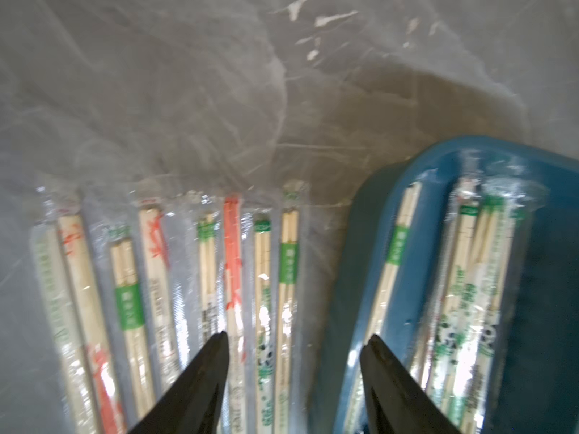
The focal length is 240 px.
**Question:** Check if pixel (195,365) is closer to camera than pixel (165,302). (Y/N)
**Answer:** Y

**Question:** Check if pixel (109,44) is closer to camera than pixel (430,42). (Y/N)
**Answer:** Y

**Question:** Tell me the distance from the viewpoint to pixel (376,89).
**Answer:** around 17 cm

**Question:** How far away does pixel (504,20) sit from the point where this was shot?
**Answer:** around 18 cm

**Question:** From the camera, how far is pixel (107,315)?
**Answer:** around 16 cm

